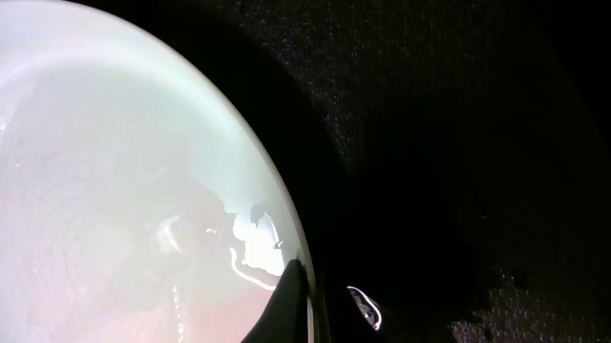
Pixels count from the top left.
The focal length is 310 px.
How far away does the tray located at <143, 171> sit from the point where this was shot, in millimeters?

Approx. 118 millimeters.

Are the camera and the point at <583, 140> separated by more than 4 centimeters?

Yes.

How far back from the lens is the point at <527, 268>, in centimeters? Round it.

Approx. 9 centimeters.

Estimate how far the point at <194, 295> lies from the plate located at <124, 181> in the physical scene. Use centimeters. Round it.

Approx. 5 centimeters.

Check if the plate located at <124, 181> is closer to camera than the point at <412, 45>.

No.

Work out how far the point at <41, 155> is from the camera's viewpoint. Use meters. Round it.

Approx. 0.13 meters.

